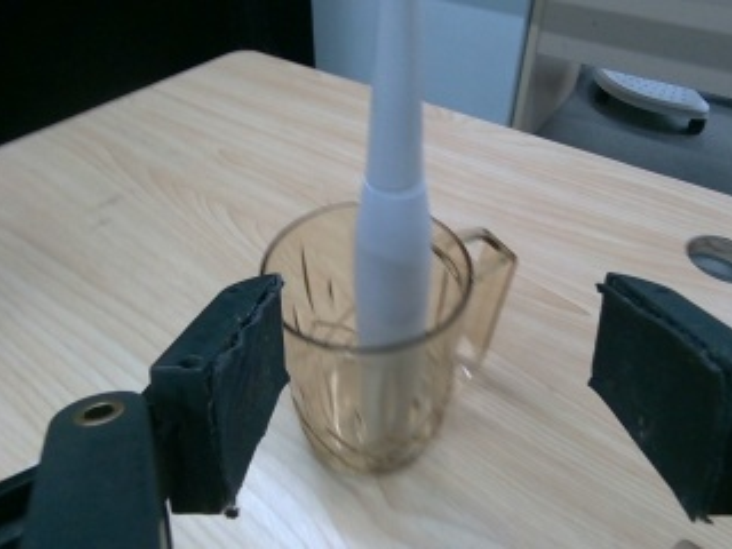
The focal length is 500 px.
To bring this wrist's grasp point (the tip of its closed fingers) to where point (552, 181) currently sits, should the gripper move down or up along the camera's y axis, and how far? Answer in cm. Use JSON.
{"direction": "up", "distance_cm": 8.1}

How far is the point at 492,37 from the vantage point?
4.188 ft

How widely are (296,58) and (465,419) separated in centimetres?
145.1

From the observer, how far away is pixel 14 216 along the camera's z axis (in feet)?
1.248

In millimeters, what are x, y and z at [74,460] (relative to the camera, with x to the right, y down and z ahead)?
(-33, 21, 58)

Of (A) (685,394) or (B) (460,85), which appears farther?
(B) (460,85)

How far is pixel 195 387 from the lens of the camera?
0.067 metres

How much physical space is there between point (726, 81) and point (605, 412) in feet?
3.882

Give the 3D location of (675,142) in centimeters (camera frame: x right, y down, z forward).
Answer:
(96.0, -40.8, 147.2)

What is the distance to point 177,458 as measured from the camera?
7.0 centimetres

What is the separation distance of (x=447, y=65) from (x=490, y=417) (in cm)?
134.0

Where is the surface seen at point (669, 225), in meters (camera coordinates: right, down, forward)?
(0.222, -0.036, 0.349)

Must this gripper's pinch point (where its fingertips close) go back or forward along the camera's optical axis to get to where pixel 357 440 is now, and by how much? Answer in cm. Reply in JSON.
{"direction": "forward", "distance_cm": 9.1}

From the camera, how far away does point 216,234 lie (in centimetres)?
35.7

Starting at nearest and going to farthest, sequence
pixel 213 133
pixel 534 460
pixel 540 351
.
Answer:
1. pixel 534 460
2. pixel 540 351
3. pixel 213 133

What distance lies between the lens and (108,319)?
30.3 cm

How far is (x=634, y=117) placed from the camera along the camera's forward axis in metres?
1.594

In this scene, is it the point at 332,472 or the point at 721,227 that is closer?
the point at 332,472

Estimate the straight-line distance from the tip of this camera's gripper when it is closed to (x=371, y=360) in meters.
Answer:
0.051

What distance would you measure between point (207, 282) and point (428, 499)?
0.627ft

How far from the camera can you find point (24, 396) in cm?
26.6

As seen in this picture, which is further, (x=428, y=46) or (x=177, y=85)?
(x=428, y=46)

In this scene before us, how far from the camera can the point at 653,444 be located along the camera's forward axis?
8.1 cm

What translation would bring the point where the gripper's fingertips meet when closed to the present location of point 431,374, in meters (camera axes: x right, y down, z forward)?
(0.008, 0.029, 0.067)

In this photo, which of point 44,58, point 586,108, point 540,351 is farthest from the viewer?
point 586,108

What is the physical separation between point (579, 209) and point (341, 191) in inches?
7.18

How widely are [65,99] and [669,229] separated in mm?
1296
